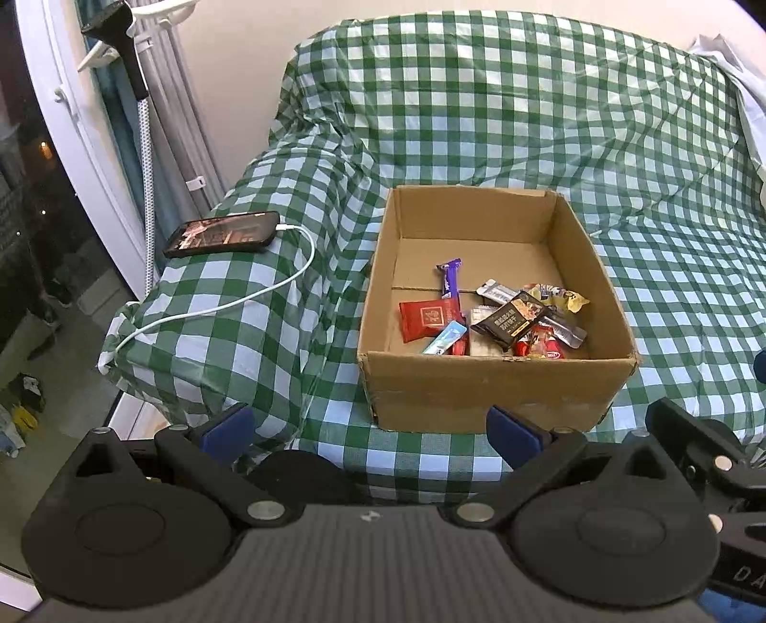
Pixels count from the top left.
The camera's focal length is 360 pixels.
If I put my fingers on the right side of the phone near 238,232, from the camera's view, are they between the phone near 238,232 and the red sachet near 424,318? yes
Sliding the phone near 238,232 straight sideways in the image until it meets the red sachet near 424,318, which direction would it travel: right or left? right
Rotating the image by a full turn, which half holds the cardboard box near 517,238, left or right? right
